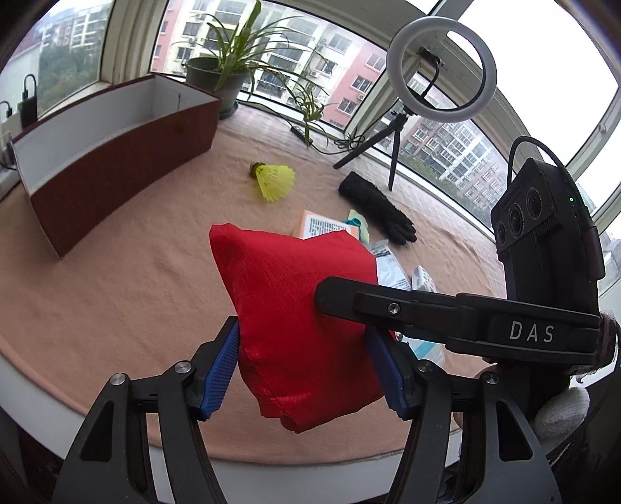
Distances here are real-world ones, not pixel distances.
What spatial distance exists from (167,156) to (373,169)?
52.4cm

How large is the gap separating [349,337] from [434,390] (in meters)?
0.058

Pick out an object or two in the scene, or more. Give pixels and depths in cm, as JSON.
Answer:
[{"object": "potted plant", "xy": [221, 77], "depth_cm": 29.0}, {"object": "red fabric cushion", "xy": [299, 311], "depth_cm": 11.0}, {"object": "black glove", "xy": [377, 205], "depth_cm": 42.3}, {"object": "maroon open box", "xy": [117, 162], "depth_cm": 19.0}, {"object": "tripod", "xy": [397, 125], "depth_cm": 45.2}, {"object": "yellow shuttlecock", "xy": [275, 178], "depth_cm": 34.2}]

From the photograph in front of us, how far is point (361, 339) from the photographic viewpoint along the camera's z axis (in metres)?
0.116

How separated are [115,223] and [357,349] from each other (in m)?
0.300

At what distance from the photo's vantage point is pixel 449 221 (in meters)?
0.684

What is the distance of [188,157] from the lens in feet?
1.067

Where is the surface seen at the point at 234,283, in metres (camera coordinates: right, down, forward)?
(-0.036, 0.013, 0.116)

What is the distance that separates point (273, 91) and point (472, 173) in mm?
728

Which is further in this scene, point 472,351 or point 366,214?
point 366,214

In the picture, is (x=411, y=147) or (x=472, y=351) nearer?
(x=472, y=351)

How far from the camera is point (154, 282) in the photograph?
218 mm

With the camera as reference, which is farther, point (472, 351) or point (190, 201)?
point (190, 201)

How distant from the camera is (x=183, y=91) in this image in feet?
0.972

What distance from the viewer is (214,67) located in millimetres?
402

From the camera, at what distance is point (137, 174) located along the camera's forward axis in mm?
236

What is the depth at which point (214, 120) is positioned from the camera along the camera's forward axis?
0.316 metres

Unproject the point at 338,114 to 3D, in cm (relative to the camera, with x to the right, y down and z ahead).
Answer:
(9.0, -40.3, 58.0)
